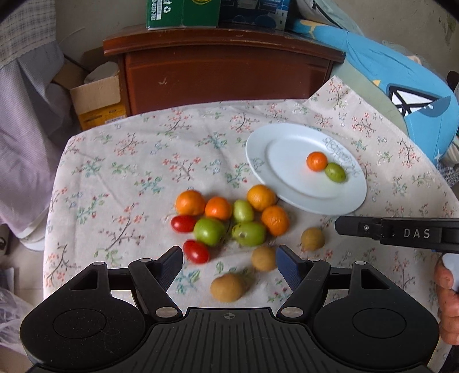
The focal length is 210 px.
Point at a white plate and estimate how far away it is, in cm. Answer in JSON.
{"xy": [278, 150], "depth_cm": 33.3}
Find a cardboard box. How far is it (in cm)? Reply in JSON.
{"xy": [184, 17], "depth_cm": 23.7}
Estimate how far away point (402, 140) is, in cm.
29.9
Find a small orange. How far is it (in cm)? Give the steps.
Location: (274, 218)
Opposite edges: (267, 207), (285, 232)
Size in the image = √((285 − 267)² + (232 − 207)²) = 31 px
True size ≈ 3.3 cm
Distance = focal length × true size / size in the image = 210 × 3.3 / 31 = 22.4 cm
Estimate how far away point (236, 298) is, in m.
0.18
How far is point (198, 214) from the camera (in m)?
0.24
